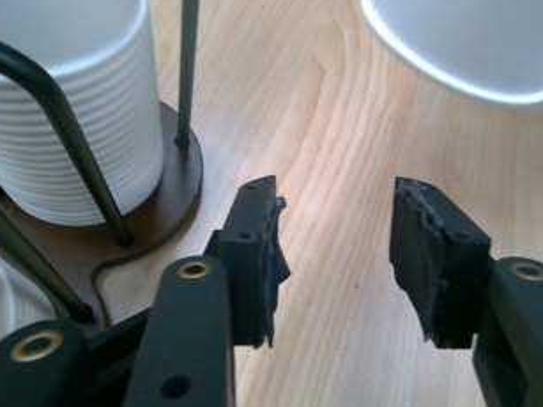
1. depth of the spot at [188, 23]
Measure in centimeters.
15.3cm.
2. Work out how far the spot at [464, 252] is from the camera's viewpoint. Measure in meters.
0.074m.
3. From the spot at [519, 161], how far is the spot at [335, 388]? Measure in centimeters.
22.4cm.
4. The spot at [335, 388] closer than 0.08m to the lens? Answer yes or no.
No.
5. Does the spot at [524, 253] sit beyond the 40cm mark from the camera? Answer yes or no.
No.
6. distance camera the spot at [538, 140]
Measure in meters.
0.299m.
